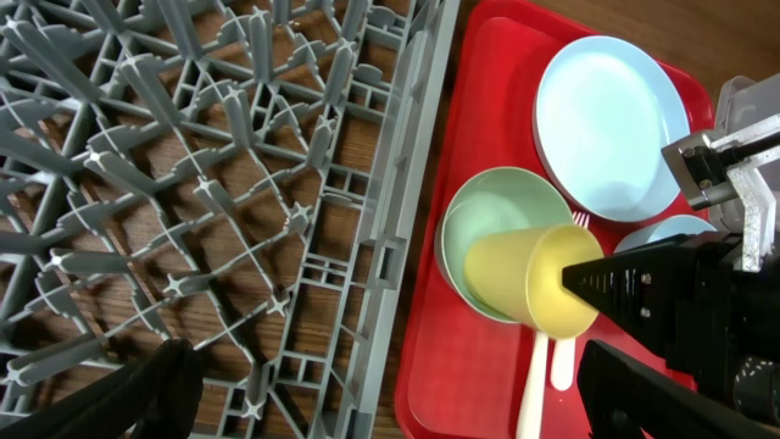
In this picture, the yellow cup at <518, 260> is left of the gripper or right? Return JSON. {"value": "right"}
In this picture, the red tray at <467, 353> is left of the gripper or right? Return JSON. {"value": "right"}
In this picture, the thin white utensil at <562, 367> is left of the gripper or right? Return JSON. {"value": "right"}
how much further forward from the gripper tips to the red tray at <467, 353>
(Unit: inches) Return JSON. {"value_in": 7.0}
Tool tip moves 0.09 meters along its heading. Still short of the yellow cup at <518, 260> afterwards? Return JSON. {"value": true}
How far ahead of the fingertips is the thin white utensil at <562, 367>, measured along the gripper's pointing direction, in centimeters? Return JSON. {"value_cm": 18.3}
